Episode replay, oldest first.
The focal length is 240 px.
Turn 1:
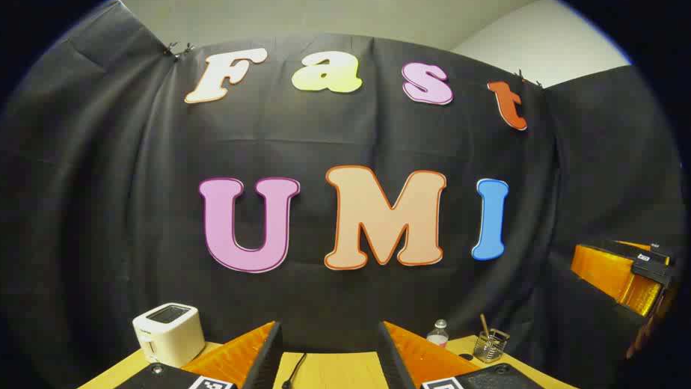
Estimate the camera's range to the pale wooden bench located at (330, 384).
Estimated at 16.7in.
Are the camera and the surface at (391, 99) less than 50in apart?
Yes.
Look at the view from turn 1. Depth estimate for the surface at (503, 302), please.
Its depth is about 27.1in.
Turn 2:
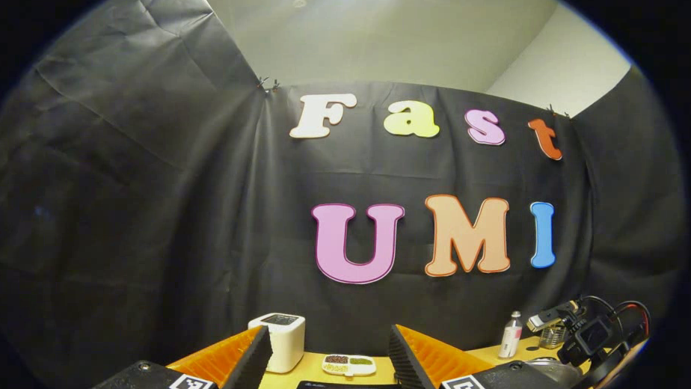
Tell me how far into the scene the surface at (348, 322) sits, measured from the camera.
It's roughly 28.1in from the lens.
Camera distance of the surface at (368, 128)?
Looks like 39.5in.
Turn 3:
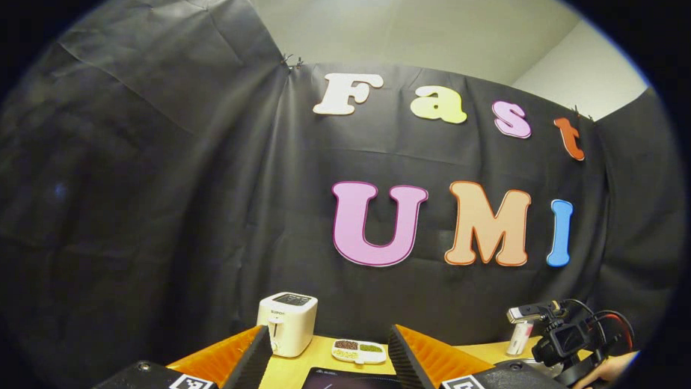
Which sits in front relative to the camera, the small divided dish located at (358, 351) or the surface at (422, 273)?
I'd say the small divided dish located at (358, 351).
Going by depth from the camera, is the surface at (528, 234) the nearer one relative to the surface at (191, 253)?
No.
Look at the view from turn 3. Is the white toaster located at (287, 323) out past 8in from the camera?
Yes.
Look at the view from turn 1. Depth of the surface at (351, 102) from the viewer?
29.2in.
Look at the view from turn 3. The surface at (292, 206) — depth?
Roughly 33.5in from the viewpoint.
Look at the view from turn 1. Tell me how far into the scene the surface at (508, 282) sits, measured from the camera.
Close to 27.2in.
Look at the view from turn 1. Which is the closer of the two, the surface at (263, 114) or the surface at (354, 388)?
The surface at (354, 388) is closer.
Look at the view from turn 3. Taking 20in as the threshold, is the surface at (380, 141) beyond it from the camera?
Yes.
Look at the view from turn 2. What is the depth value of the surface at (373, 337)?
The surface at (373, 337) sits about 27.0in away.
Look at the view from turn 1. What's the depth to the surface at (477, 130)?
The surface at (477, 130) sits about 30.1in away.
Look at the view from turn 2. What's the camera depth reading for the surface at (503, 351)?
19.0in.
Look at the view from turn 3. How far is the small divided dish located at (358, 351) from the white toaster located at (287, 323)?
Looks like 9.9in.
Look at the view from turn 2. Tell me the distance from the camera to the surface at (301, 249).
Roughly 32.3in.
